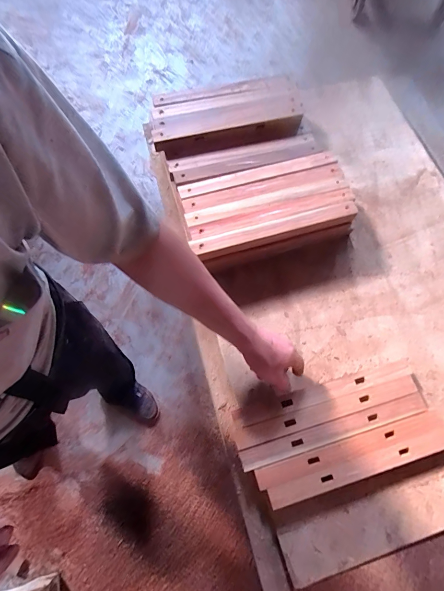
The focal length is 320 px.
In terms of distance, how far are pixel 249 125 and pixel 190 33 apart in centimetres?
162.0

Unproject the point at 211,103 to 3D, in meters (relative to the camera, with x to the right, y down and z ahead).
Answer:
(-0.022, -0.408, 0.668)

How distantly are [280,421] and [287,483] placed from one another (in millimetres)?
91

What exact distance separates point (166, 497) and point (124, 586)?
27.2 centimetres

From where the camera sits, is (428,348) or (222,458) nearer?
(428,348)

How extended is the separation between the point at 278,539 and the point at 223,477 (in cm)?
69.9

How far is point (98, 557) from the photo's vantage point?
104.7 centimetres

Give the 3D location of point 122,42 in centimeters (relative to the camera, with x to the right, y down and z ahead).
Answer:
(-55.1, -141.1, 175.6)

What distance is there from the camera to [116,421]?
1200 mm

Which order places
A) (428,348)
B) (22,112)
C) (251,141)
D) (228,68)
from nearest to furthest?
(22,112)
(428,348)
(251,141)
(228,68)

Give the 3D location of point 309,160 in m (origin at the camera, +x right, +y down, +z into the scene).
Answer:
(0.171, -0.267, 0.621)

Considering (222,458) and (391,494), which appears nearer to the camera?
(391,494)

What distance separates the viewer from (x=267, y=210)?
1.910 ft

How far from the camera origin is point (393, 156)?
0.740 m

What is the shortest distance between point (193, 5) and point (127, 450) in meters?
2.360

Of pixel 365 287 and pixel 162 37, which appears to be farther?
pixel 162 37

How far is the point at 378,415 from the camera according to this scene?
530mm

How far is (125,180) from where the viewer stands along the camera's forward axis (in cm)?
33.7

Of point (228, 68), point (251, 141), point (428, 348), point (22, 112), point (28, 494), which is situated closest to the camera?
point (22, 112)

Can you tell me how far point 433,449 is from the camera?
514mm

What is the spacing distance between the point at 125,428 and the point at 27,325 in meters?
1.057

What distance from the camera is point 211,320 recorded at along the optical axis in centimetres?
45.2

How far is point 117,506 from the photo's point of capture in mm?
1099
